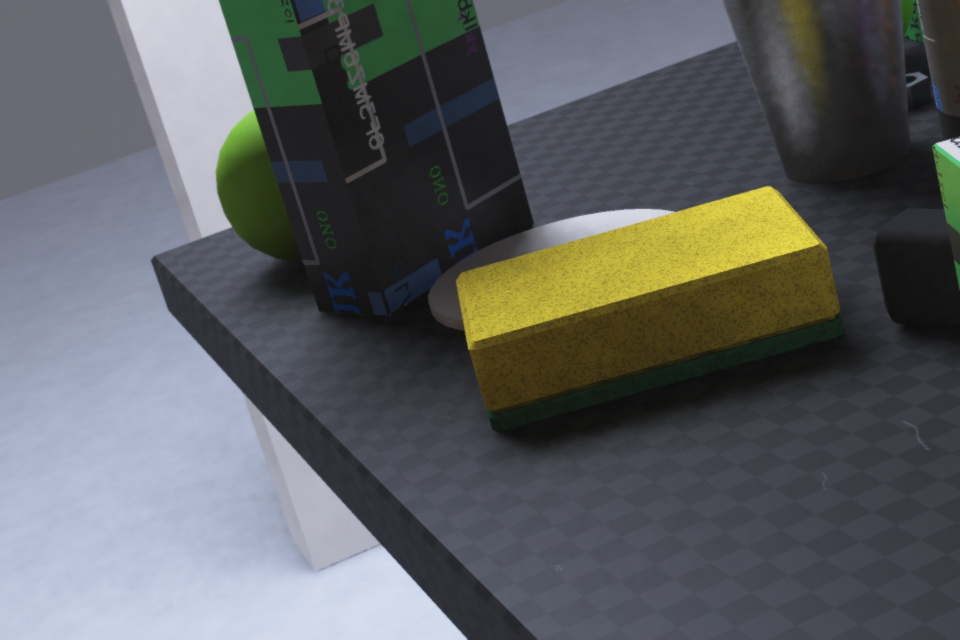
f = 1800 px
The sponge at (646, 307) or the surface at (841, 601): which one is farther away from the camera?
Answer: The sponge at (646, 307).
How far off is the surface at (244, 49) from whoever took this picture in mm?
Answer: 659 mm.
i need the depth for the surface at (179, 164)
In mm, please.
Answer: 2083 mm.
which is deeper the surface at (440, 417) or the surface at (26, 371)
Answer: The surface at (26, 371).
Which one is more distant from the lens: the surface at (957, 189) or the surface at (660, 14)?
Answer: The surface at (660, 14).
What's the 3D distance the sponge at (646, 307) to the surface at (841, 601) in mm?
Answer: 148 mm.
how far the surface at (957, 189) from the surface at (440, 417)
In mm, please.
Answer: 193 mm.
